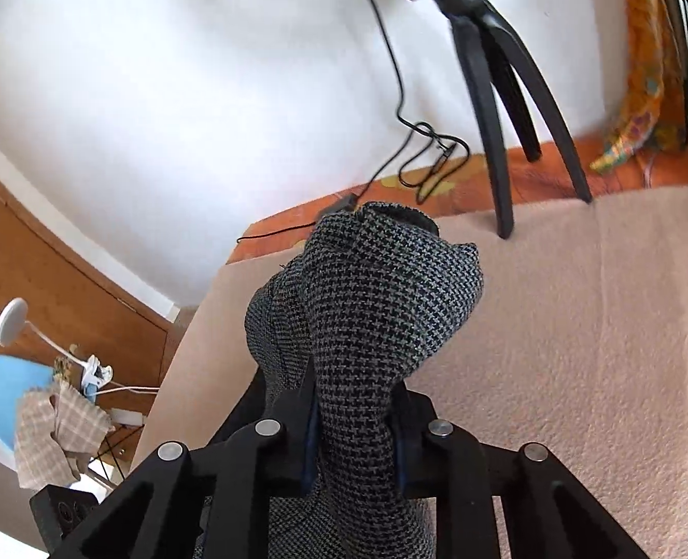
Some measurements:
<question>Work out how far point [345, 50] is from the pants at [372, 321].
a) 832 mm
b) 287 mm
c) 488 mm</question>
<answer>b</answer>
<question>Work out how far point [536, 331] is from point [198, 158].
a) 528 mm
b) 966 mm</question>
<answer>a</answer>
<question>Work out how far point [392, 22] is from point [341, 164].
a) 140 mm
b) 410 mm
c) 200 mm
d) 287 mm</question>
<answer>c</answer>
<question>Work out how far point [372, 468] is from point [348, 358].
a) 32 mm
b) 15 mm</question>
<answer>a</answer>
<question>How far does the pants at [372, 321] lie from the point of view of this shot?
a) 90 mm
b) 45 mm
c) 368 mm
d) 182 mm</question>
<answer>a</answer>
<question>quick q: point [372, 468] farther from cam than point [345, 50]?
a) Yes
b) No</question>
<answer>b</answer>
